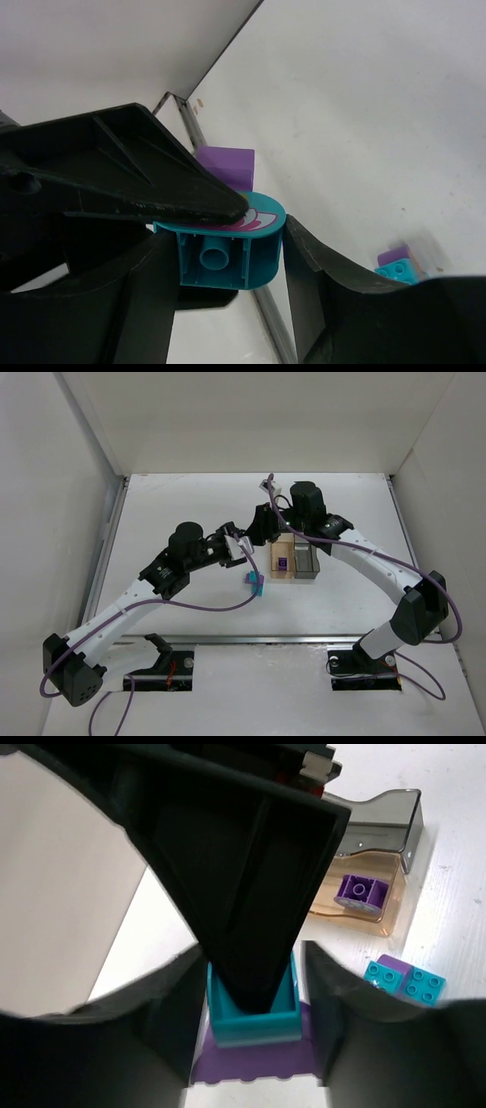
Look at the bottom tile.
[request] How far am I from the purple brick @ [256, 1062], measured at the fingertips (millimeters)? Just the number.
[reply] 48
